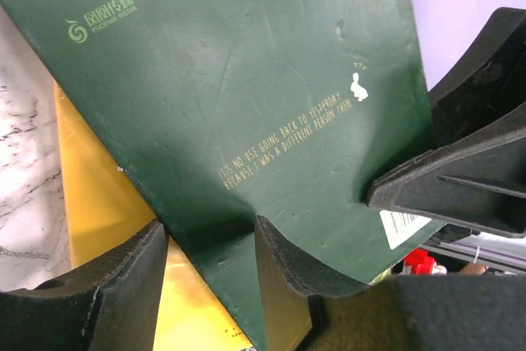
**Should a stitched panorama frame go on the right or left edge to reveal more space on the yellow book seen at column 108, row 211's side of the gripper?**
Left

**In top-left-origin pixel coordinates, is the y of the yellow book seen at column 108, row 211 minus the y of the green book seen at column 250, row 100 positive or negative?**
Positive

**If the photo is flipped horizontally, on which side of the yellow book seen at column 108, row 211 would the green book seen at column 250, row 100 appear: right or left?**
Left

